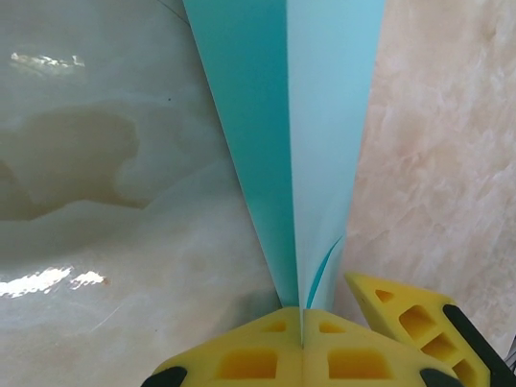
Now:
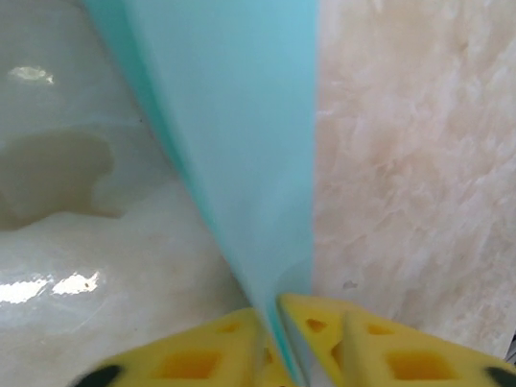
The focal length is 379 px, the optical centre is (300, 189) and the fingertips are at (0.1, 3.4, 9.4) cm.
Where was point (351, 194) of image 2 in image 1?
[377, 187]
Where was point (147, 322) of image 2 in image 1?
[167, 322]
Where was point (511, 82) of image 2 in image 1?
out of view
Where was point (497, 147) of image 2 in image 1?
[514, 142]
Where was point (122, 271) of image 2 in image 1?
[143, 268]
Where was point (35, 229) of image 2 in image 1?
[52, 219]
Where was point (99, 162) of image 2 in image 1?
[122, 144]
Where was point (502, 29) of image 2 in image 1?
out of view
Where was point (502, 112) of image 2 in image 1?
out of view
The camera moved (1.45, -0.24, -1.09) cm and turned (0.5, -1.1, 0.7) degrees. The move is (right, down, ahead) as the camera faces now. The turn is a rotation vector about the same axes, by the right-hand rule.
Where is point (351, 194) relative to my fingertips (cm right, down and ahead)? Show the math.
In image 1: (377, 187)
Lens distortion: small
Corrected for the turn = (377, 187) rotated by (-0.5, 1.1, -0.7) degrees = (385, 189)
Shift in x = 385 - 351 = 34 px
Pixels from centre = 385 - 300 = 85 px
Depth = (focal length * move right - pixels from centre * move ahead) / shift = (379 * 1.45 - 85 * (-1.09)) / 34 = (549.55 - (-92.65)) / 34 = 642.2 / 34 = 18.9 cm
Right of the camera = (x - centre x) * depth / focal length = (351 - 300) * 18.9 / 379 = 2.5 cm
Down from the camera = (y - centre y) * depth / focal length = (194 - 189) * 18.9 / 379 = 0.2 cm
Offset = (right, down, depth) - fingertips = (2.5, 0.2, 18.9) - (0.1, 3.4, 9.4) = (2.4, -3.2, 9.5) cm
Between the fingers? no
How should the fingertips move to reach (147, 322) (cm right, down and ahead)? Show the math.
In image 1: (167, 322)
Lens distortion: small
Corrected for the turn = (167, 322) rotated by (-0.5, 1.1, -0.7) degrees = (176, 326)
Shift in x = 176 - 147 = 29 px
Pixels from centre = 176 - 300 = -124 px
Depth = (focal length * move right - pixels from centre * move ahead) / shift = (379 * 1.45 - (-124) * (-1.09)) / 29 = (549.55 - 135.16) / 29 = 414.39 / 29 = 14.3 cm
Right of the camera = (x - centre x) * depth / focal length = (147 - 300) * 14.3 / 379 = -5.8 cm
Down from the camera = (y - centre y) * depth / focal length = (322 - 189) * 14.3 / 379 = 5.0 cm
Offset = (right, down, depth) - fingertips = (-5.8, 5.0, 14.3) - (0.1, 3.4, 9.4) = (-5.9, 1.6, 4.9) cm
Between the fingers? no
